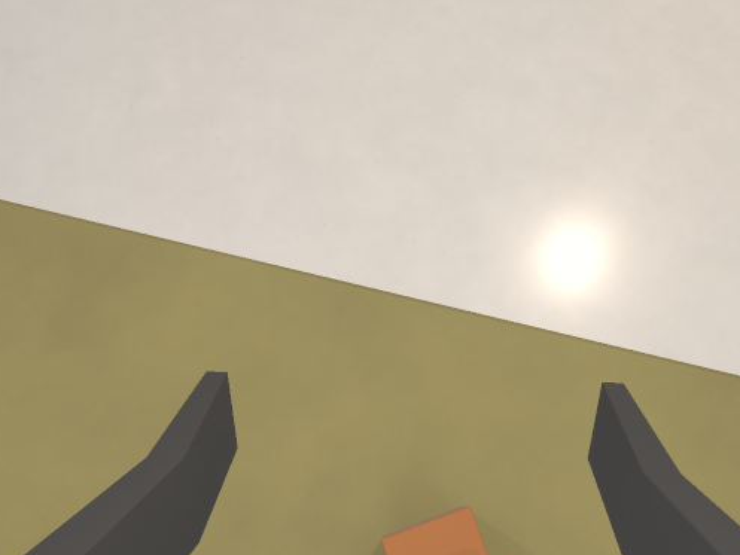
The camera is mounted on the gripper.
From the lens, the spot at <651, 139> is about 994 mm away.
From the lens, the spot at <645, 136> is about 997 mm away.
From the lens, the spot at <183, 223> is about 985 mm away.
From the lens, the spot at <407, 11> is about 1128 mm away.
From the lens, the spot at <431, 168> is about 997 mm away.
